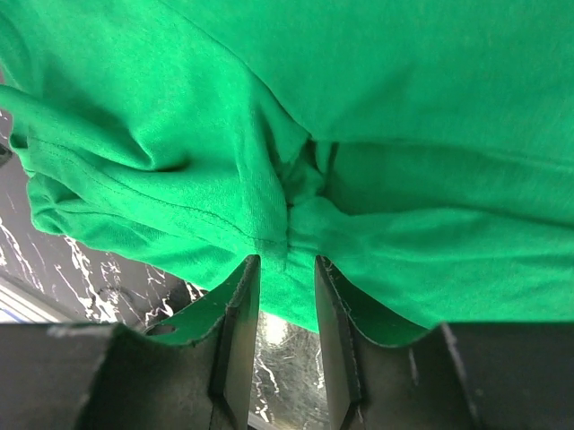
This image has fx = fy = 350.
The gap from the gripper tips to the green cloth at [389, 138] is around 6.6 centimetres.
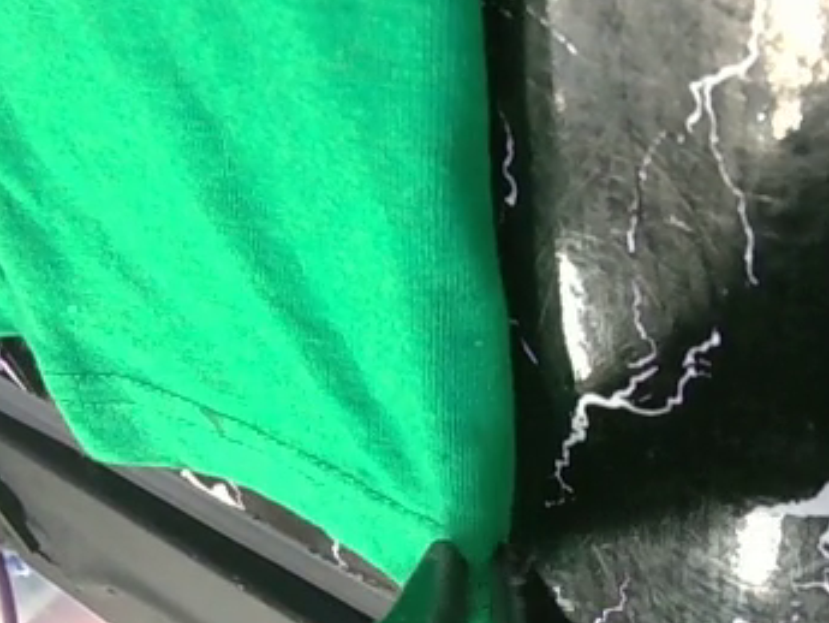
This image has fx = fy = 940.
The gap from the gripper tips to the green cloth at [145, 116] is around 8.1 centimetres.
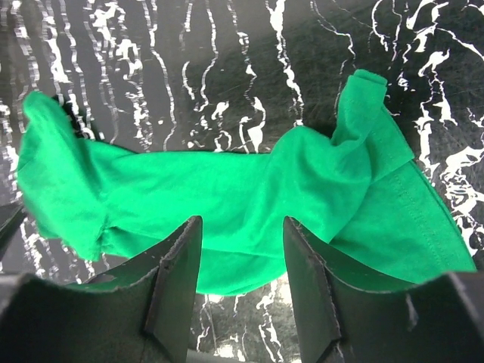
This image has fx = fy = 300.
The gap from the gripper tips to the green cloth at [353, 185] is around 12.2 centimetres.
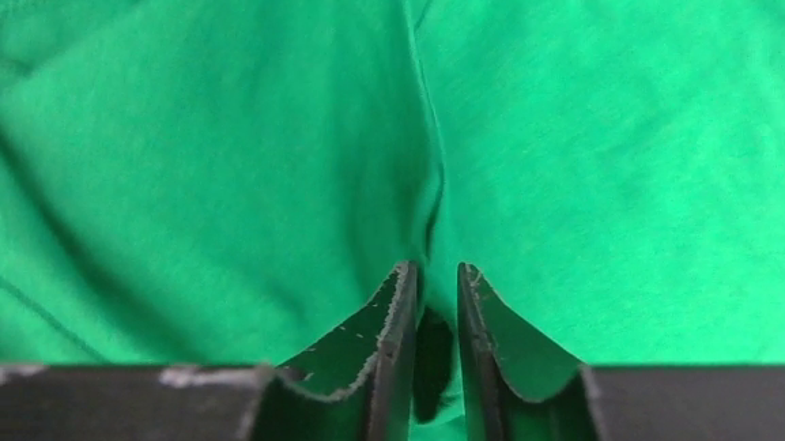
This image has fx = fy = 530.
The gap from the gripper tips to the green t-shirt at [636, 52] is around 12.9 centimetres.
